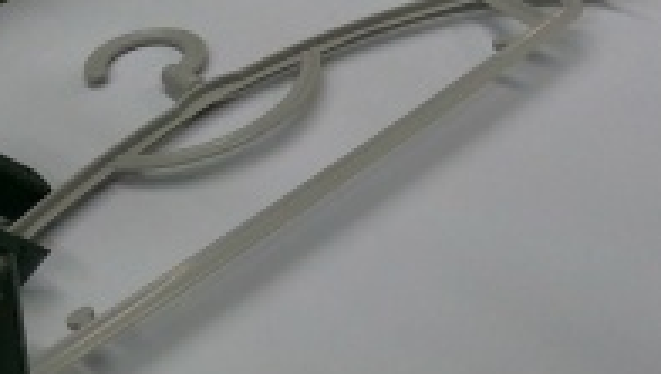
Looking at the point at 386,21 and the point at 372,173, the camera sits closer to the point at 372,173.
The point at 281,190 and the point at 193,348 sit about 8.5 centimetres from each other.
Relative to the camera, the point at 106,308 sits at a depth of 26.6 centimetres.
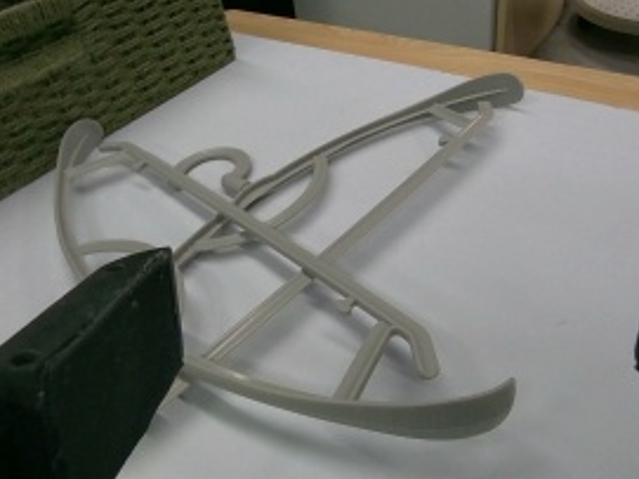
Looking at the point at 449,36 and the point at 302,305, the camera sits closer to the point at 302,305.
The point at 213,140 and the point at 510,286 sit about 28.0 centimetres from each other.
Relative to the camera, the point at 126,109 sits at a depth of 48.1 centimetres.
